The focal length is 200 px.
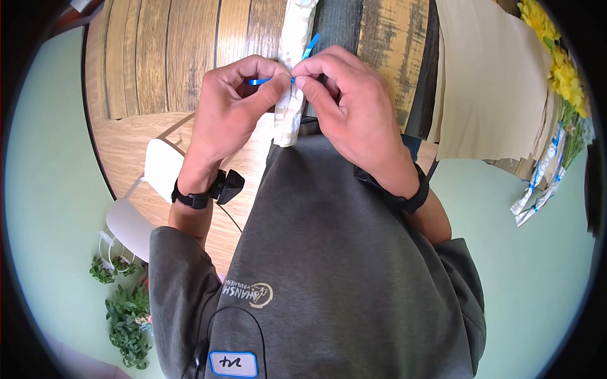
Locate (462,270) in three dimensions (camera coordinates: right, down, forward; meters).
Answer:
(0.238, 0.124, 0.202)

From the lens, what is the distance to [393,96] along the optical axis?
0.631 ft

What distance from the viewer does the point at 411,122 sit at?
207 millimetres

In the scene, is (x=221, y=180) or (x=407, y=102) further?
(x=221, y=180)

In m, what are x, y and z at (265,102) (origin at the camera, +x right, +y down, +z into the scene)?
(-0.034, -0.074, 0.155)

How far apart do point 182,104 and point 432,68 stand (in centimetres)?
33.0

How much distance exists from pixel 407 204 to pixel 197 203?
0.267m

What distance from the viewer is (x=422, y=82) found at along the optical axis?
0.174m

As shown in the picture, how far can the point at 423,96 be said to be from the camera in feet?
0.607

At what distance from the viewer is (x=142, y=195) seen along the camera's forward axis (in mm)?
1904

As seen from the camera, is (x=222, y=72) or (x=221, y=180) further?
(x=221, y=180)

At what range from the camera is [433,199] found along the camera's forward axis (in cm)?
23.4

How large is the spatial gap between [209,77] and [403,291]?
270 millimetres

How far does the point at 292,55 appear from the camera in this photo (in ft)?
0.526

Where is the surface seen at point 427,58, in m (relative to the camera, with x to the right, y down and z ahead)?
(0.144, -0.153, 0.155)

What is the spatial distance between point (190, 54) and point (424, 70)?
0.291 meters

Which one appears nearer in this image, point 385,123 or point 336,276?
point 385,123

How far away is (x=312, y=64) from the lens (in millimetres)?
145

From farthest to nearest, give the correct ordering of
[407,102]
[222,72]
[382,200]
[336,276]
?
[382,200], [407,102], [336,276], [222,72]

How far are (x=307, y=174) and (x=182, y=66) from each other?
245 millimetres

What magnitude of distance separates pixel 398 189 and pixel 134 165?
2.341 metres

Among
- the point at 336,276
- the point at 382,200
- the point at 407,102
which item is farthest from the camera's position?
the point at 382,200

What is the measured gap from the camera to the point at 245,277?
0.558ft
